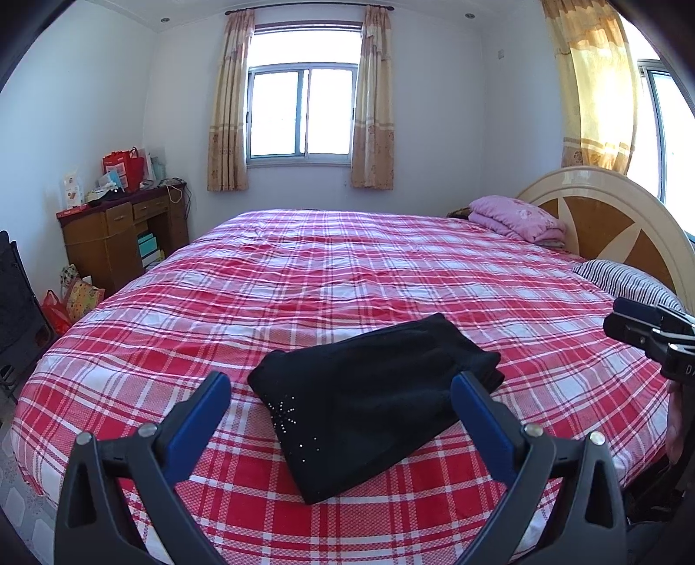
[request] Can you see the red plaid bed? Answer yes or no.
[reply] Yes
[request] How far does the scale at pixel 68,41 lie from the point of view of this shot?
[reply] This image doesn't seem to have a scale in it.
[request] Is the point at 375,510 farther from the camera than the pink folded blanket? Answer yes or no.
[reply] No
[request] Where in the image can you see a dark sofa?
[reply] The camera can't see the dark sofa from here.
